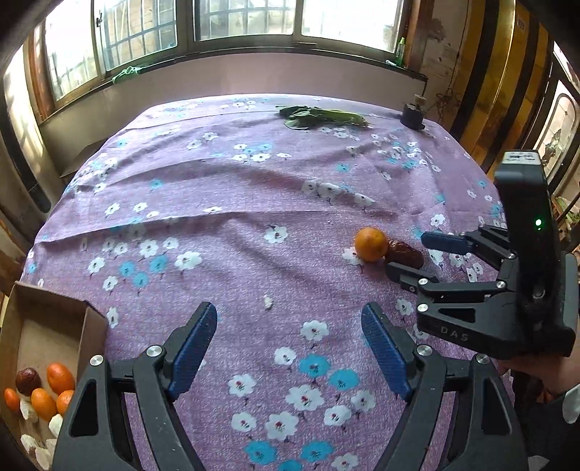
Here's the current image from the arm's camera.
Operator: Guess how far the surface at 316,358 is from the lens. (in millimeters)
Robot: Approx. 158 mm.
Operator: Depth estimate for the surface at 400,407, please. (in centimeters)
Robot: Approx. 13.0 cm.
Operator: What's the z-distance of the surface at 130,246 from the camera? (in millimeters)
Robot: Approx. 208 mm.
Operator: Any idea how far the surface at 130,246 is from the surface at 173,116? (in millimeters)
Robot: Approx. 394 mm.
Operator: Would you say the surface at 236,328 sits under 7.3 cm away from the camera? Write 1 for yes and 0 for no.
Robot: 0
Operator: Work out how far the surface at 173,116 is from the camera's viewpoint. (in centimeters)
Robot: Approx. 42.2 cm.
